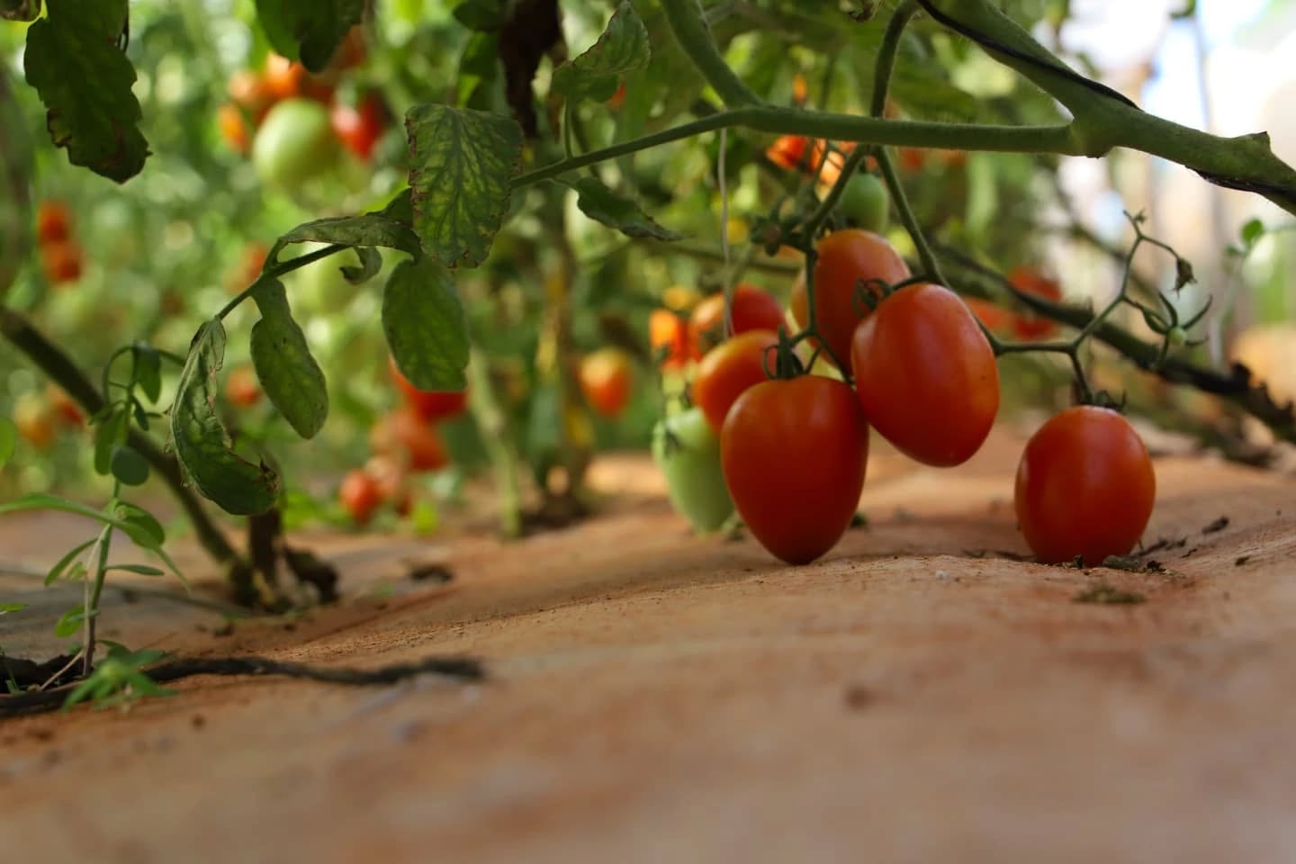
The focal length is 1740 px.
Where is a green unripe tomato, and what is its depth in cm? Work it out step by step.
Location: (692, 469)
Edges: (674, 415), (713, 530)
Apparent span = sqrt((713 - 674)^2 + (530 - 415)^2) = 121 px
Actual span: about 4.9 cm
Distance = focal length * actual span / apparent span = 1740 * 4.9 / 121 = 70.5 cm
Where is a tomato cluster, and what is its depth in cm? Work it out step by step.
Location: (891, 400)
Edges: (661, 360), (1151, 465)
Apparent span = sqrt((1151 - 661)^2 + (465 - 360)^2) = 501 px
Actual span: about 16.7 cm
Distance = focal length * actual span / apparent span = 1740 * 16.7 / 501 = 58.0 cm
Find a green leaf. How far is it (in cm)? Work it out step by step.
Location: (212, 436)
Edges: (194, 337), (238, 513)
Apparent span = sqrt((238 - 194)^2 + (513 - 337)^2) = 181 px
Actual span: about 5.6 cm
Distance = focal length * actual span / apparent span = 1740 * 5.6 / 181 = 53.8 cm
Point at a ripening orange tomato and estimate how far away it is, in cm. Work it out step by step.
Location: (927, 374)
Edges: (900, 289), (954, 463)
Apparent span = sqrt((954 - 900)^2 + (463 - 289)^2) = 182 px
Actual span: about 5.9 cm
Distance = focal length * actual span / apparent span = 1740 * 5.9 / 182 = 56.4 cm
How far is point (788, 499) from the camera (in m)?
0.578
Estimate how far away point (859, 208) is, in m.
0.659
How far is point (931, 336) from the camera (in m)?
0.559
